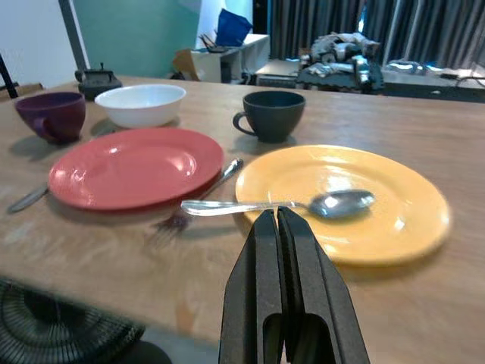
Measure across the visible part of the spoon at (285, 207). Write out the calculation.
Actual span ≈ 18.1 cm
Endpoints: (189, 214), (373, 202)
Apparent span = √((373 - 189)² + (214 - 202)²) = 184 px
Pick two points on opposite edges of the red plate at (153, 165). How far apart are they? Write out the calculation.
Actual span ≈ 20.4 cm
Endpoints: (48, 183), (222, 154)
Apparent span = √((222 - 48)² + (183 - 154)²) = 176 px
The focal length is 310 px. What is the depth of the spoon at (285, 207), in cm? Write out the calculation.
Depth = focal length × actual span / apparent span = 310 × 18.1 / 184 = 30.5 cm
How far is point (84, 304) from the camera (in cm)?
23.7
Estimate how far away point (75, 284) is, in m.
0.251
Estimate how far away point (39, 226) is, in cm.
31.6
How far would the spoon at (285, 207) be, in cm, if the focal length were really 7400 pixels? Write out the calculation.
Depth = focal length × actual span / apparent span = 7400 × 18.1 / 184 = 727.9 cm
